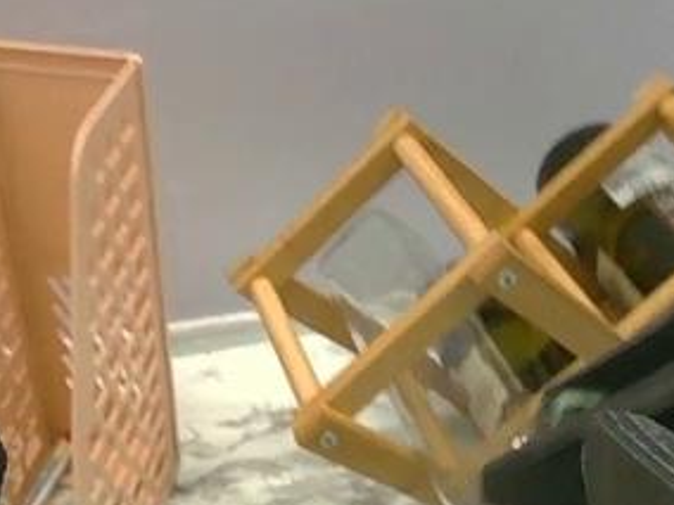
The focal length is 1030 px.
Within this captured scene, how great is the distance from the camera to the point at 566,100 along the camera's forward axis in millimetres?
734

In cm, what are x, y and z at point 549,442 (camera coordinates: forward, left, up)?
(24.8, -5.2, -4.6)

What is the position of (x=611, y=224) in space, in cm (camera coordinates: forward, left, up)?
(56.7, -15.1, 1.5)

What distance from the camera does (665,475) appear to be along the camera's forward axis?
0.380 ft

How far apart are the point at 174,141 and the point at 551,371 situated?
28.9 centimetres

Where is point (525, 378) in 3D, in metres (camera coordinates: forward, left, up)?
(0.539, -0.099, -0.067)

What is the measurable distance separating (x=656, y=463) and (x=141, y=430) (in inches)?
18.11

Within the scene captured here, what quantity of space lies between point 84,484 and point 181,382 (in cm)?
23.3

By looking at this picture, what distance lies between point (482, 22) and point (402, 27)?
0.184ft

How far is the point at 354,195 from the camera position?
1.699 feet

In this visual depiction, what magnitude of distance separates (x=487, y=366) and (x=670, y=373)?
0.336 meters

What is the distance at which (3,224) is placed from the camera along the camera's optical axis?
0.538m

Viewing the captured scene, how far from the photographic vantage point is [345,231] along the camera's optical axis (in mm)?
576

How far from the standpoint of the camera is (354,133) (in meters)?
0.701

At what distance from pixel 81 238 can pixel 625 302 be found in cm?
29.1

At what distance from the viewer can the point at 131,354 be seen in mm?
518

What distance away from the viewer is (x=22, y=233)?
545mm

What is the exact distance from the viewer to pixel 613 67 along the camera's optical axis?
2.393 feet
